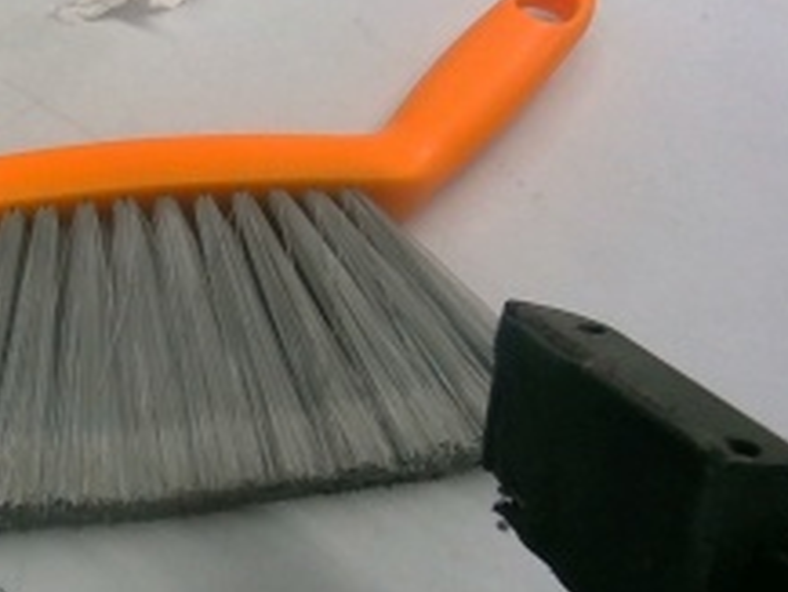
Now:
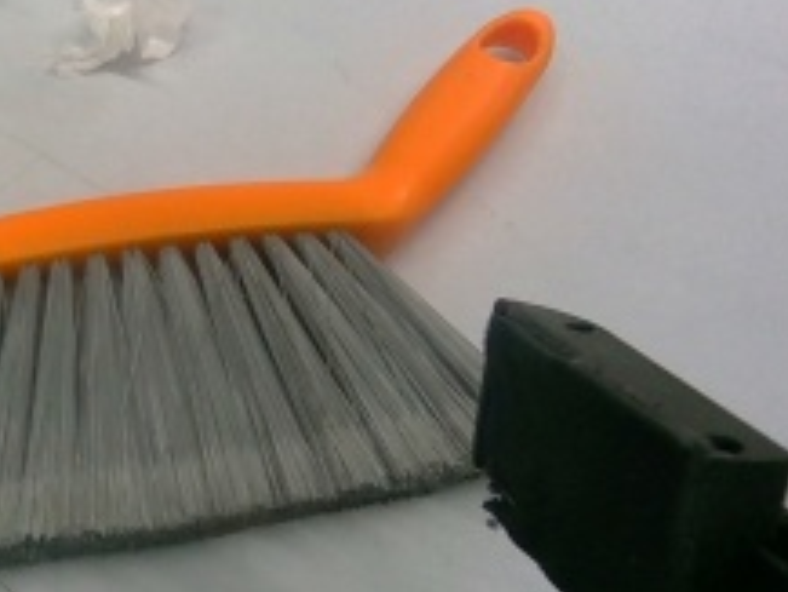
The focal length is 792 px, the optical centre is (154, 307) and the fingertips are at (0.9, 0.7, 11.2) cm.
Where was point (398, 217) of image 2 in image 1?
[418, 178]
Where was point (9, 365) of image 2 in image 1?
out of view
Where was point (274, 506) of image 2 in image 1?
[265, 483]
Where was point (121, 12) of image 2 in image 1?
out of view
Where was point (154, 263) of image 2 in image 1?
[148, 214]
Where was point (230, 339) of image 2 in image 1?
[227, 299]
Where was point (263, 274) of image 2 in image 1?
[267, 231]
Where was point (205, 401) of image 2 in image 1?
[195, 364]
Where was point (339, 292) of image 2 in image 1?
[350, 255]
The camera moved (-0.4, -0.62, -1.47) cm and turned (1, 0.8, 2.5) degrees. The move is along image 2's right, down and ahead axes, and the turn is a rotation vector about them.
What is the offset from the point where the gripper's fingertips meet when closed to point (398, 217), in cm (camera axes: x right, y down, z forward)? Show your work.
In image 1: (418, 178)
Lens distortion: small
With the camera's turn undone = (418, 178) rotated by (-1, -0.8, -2.5) degrees = (400, 182)
Disparity in y = 182 - 217 = -35 px
Pixels from centre = 182 - 307 = -125 px
Depth = (focal length * move down - pixels from centre * move ahead) / disparity = (792 * (-0.62) - (-125) * (-1.47)) / (-35) = (-491.04 - 183.75) / (-35) = -674.79 / (-35) = 19.3 cm
Right of the camera = (x - centre x) * depth / focal length = (398 - 154) * 19.3 / 792 = 5.9 cm
Down from the camera = (y - centre y) * depth / focal length = (217 - 307) * 19.3 / 792 = -2.2 cm
Offset = (right, down, depth) - fingertips = (5.9, -2.2, 19.3) - (0.9, 0.7, 11.2) = (5.0, -2.9, 8.1) cm
Would the fingertips close on that exact spot? no
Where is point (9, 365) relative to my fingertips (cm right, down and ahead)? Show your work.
In image 1: out of view, so can't triangulate
Estimated depth: about 16.7 cm
Right of the camera = (x - centre x) * depth / focal length = (9 - 154) * 16.7 / 792 = -3.1 cm
Down from the camera = (y - centre y) * depth / focal length = (365 - 307) * 16.7 / 792 = 1.2 cm
Offset = (right, down, depth) - fingertips = (-3.1, 1.2, 16.7) - (0.9, 0.7, 11.2) = (-4.0, 0.5, 5.5) cm
Would the fingertips close on that exact spot? no
